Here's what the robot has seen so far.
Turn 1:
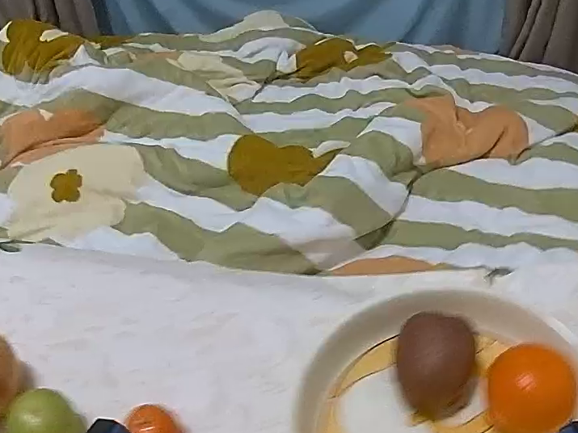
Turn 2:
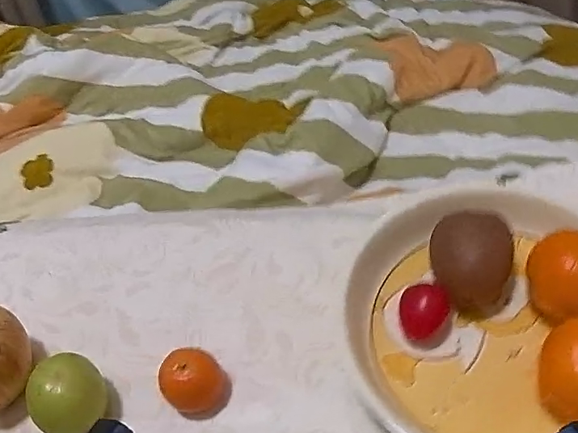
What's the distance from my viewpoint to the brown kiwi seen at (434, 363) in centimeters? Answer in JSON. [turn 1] {"answer_cm": 28.6}
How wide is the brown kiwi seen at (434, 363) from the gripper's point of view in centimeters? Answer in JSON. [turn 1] {"answer_cm": 5.0}
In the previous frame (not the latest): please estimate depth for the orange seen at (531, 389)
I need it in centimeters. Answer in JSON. {"answer_cm": 26.4}
